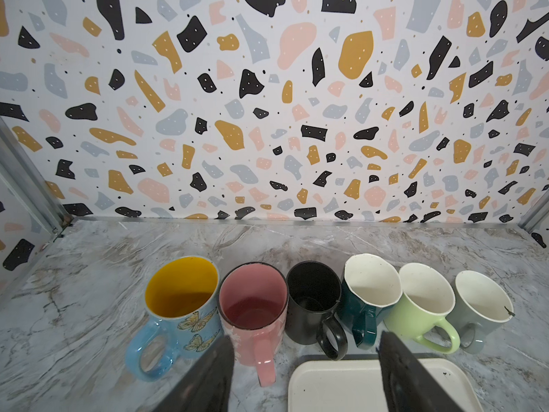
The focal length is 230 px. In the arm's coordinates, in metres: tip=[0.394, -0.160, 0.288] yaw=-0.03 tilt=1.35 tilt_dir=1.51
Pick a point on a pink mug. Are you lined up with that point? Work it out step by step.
Pink mug: pixel (253, 294)
Where the gripper would land, going straight down: below the image
Error right in the image ≈ -0.050 m
Error up in the image ≈ 0.160 m
Image right, in the arm's axes = (cos(yaw), sin(yaw)) = (cos(-0.03), sin(-0.03)) = (1.000, -0.030)
Image up, in the arm's axes = (-sin(yaw), cos(yaw)) = (0.030, 1.000)
Move = error right × image right + error up × image up = -0.050 × (1.000, -0.030) + 0.160 × (0.030, 1.000) = (-0.045, 0.162) m
New position = tip + move = (0.394, -0.160) + (-0.045, 0.162) = (0.349, 0.002) m
Distance to move = √((-0.045)² + 0.162²) = 0.168 m
Lined up (within 0.02 m)? 0.168 ≥ 0.02, so no
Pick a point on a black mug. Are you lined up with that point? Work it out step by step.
Black mug: pixel (313, 281)
Where the gripper would land, going straight down: below the image
Error right in the image ≈ 0.040 m
Error up in the image ≈ 0.189 m
Image right, in the arm's axes = (cos(yaw), sin(yaw)) = (cos(-0.03), sin(-0.03)) = (1.000, -0.030)
Image up, in the arm's axes = (-sin(yaw), cos(yaw)) = (0.030, 1.000)
Move = error right × image right + error up × image up = 0.040 × (1.000, -0.030) + 0.189 × (0.030, 1.000) = (0.046, 0.188) m
New position = tip + move = (0.394, -0.160) + (0.046, 0.188) = (0.440, 0.028) m
Distance to move = √(0.046² + 0.188²) = 0.194 m
Lined up (within 0.02 m)? 0.194 ≥ 0.02, so no
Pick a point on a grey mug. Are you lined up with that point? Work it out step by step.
Grey mug: pixel (475, 289)
Where the gripper would land, going straight down: below the image
Error right in the image ≈ 0.311 m
Error up in the image ≈ 0.180 m
Image right, in the arm's axes = (cos(yaw), sin(yaw)) = (cos(-0.03), sin(-0.03)) = (1.000, -0.030)
Image up, in the arm's axes = (-sin(yaw), cos(yaw)) = (0.030, 1.000)
Move = error right × image right + error up × image up = 0.311 × (1.000, -0.030) + 0.180 × (0.030, 1.000) = (0.316, 0.171) m
New position = tip + move = (0.394, -0.160) + (0.316, 0.171) = (0.710, 0.011) m
Distance to move = √(0.316² + 0.171²) = 0.359 m
Lined up (within 0.02 m)? 0.359 ≥ 0.02, so no
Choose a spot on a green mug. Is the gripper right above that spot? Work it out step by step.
Green mug: pixel (427, 313)
Where the gripper would land, going straight down: below the image
Error right in the image ≈ 0.190 m
Error up in the image ≈ 0.122 m
Image right, in the arm's axes = (cos(yaw), sin(yaw)) = (cos(-0.03), sin(-0.03)) = (1.000, -0.030)
Image up, in the arm's axes = (-sin(yaw), cos(yaw)) = (0.030, 1.000)
Move = error right × image right + error up × image up = 0.190 × (1.000, -0.030) + 0.122 × (0.030, 1.000) = (0.194, 0.116) m
New position = tip + move = (0.394, -0.160) + (0.194, 0.116) = (0.588, -0.044) m
Distance to move = √(0.194² + 0.116²) = 0.226 m
Lined up (within 0.02 m)? 0.226 ≥ 0.02, so no
